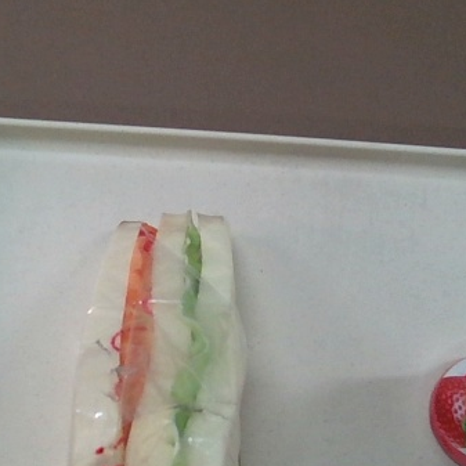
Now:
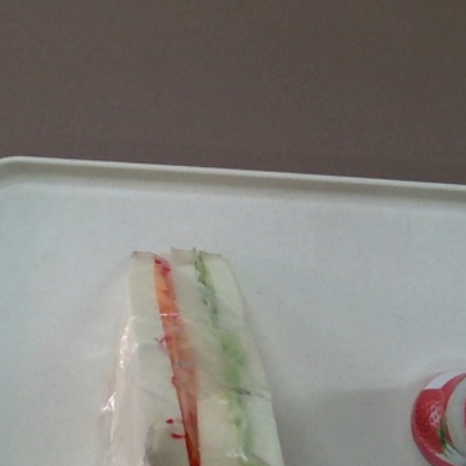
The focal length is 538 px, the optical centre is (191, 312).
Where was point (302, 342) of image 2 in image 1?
[309, 325]
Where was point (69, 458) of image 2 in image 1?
[50, 457]
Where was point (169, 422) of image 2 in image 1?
moved
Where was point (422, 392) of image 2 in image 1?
[442, 379]
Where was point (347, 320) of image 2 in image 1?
[359, 300]
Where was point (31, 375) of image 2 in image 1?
[6, 364]
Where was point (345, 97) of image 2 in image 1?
[354, 54]
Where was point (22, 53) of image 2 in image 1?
out of view
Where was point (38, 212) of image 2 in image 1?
[12, 181]
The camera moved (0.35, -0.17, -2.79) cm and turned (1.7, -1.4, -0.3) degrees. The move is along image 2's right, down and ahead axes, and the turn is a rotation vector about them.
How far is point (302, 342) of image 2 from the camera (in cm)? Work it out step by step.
Same point in image 1: (309, 325)
Lens distortion: small
Corrected for the turn = (309, 325) rotated by (-1.7, 1.4, 0.3) degrees = (323, 342)
Parallax in x = 323 − 302 = 21 px
Pixels from centre = 323 − 191 = 132 px
Depth = (focal length × move right − pixels from centre × move ahead) ÷ parallax = (538 × 0.35 − 132 × (-2.79)) ÷ 21 = (188.3 − (-368.28)) ÷ 21 = 556.58 ÷ 21 = 26.5 cm
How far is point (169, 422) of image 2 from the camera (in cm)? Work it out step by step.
Same point in image 1: it moved, so can't triangulate
Estimated depth ≈ 16.2 cm
